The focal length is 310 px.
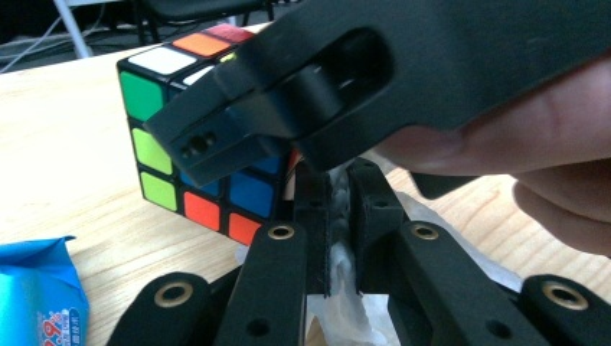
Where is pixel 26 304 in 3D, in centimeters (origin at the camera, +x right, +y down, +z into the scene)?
(-9.5, 4.5, 10.6)

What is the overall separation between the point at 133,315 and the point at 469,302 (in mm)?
63

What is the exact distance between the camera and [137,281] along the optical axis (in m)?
0.16

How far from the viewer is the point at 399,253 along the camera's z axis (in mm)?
79

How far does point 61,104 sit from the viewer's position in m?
0.26

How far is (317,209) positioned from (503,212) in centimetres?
17.6

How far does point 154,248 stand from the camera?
0.17 meters

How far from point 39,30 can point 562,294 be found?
2.15 meters

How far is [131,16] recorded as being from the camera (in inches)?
66.66

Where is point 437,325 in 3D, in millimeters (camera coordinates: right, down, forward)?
(25, 29, 59)

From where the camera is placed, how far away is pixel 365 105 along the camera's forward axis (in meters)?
0.04

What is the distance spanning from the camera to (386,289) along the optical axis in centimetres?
9.1

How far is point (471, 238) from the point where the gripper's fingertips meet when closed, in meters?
0.12

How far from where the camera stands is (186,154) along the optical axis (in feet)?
0.22

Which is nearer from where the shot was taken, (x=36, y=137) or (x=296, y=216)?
(x=296, y=216)

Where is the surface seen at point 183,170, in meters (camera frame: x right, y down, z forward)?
(-0.027, -0.001, 0.070)

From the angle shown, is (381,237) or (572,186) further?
(381,237)

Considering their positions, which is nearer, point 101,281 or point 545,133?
point 545,133

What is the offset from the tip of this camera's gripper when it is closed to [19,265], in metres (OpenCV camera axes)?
(-0.118, 0.028, 0.005)

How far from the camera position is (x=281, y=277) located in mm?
65

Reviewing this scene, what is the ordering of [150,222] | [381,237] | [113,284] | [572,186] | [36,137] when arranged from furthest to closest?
[36,137] → [150,222] → [113,284] → [381,237] → [572,186]

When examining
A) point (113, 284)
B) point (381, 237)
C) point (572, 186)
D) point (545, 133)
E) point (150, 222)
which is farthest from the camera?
point (150, 222)

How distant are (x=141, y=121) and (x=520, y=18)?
84 millimetres

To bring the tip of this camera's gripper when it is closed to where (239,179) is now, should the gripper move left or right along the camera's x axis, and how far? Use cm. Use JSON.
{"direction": "left", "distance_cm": 2.7}

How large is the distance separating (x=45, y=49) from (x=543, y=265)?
83.39 inches

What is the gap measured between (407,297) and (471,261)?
1.9 cm

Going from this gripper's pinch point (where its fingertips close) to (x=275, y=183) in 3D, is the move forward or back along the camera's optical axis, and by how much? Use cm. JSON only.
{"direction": "back", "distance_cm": 3.5}
